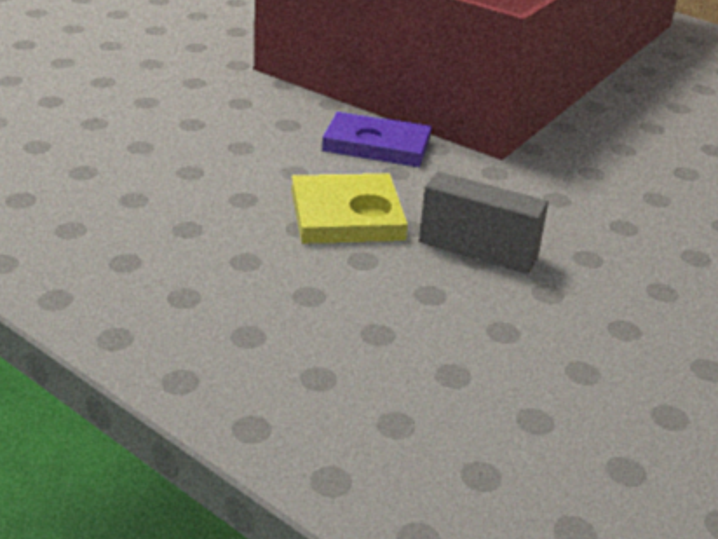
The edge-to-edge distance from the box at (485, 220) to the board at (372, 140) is 7.2 centimeters.
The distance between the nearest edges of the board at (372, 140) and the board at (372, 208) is 3.4 centimeters.
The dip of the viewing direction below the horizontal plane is 35 deg.
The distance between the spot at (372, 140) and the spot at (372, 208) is 8.0 centimeters.
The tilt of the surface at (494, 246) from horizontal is 90 deg.
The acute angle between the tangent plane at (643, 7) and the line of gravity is 0 deg.
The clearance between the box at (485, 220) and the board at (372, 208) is 0.7 centimeters.
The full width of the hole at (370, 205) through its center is 2.6 centimeters.
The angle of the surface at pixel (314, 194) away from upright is 90 deg.
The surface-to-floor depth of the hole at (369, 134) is 0.4 centimeters.
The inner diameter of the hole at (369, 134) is 1.8 centimeters.
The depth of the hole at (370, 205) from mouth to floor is 1.0 centimeters.
